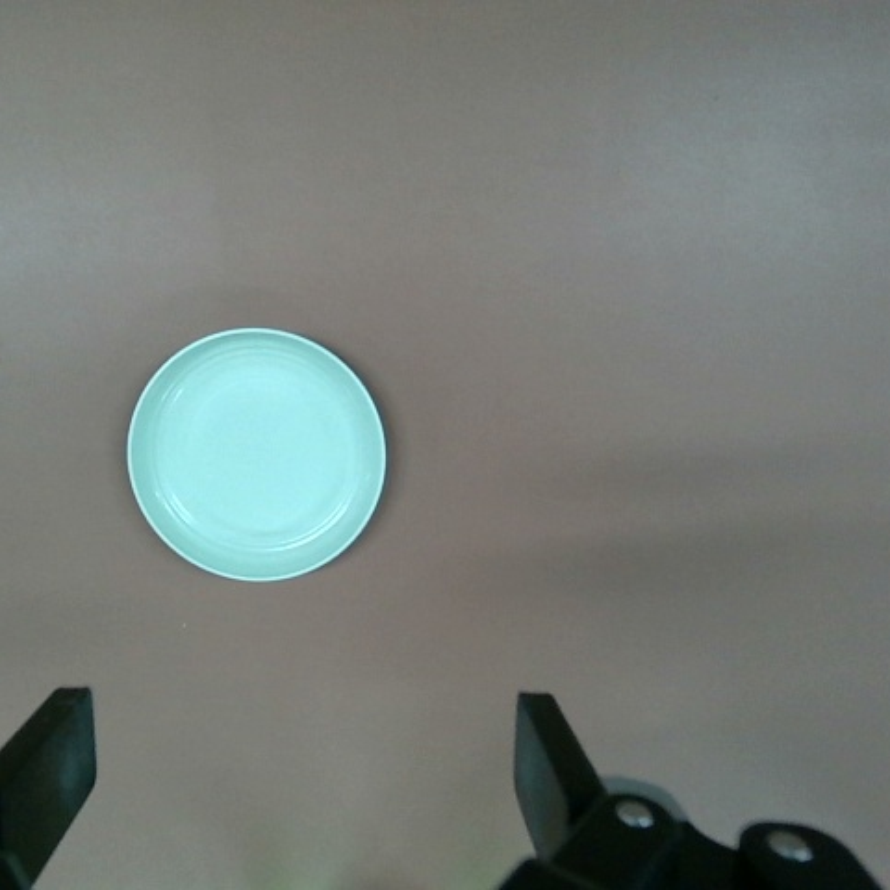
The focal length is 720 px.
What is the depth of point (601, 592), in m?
0.597
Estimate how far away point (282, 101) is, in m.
0.527
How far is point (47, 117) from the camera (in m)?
0.530
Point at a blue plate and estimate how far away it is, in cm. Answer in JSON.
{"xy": [256, 449], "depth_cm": 56.8}
